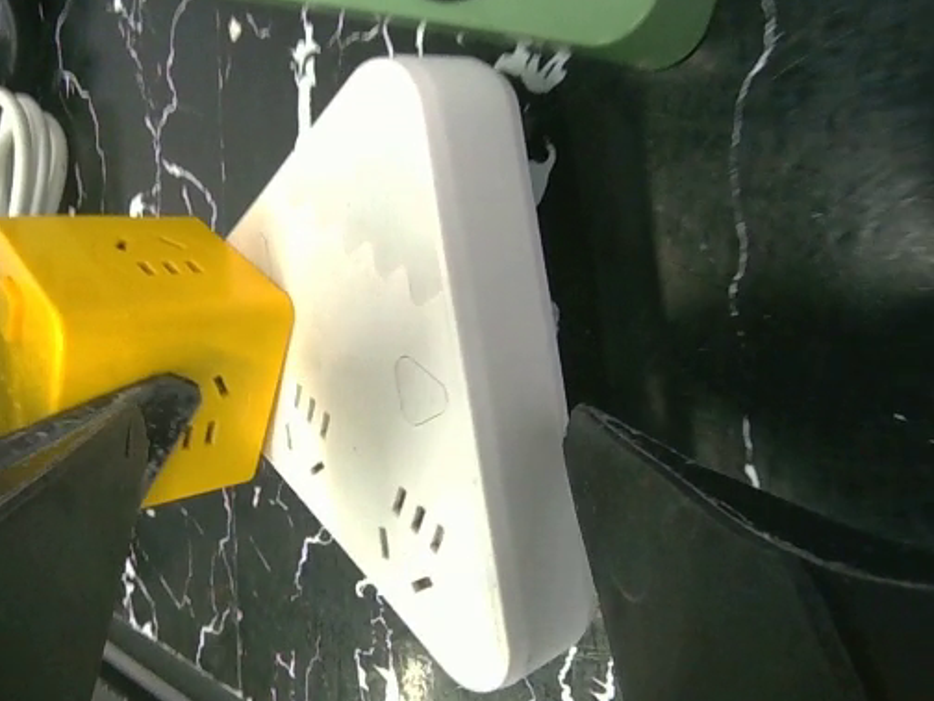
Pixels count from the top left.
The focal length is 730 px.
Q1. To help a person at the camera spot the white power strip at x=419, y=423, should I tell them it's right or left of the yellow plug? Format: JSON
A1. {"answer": "right"}

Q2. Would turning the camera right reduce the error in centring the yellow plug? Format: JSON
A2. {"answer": "no"}

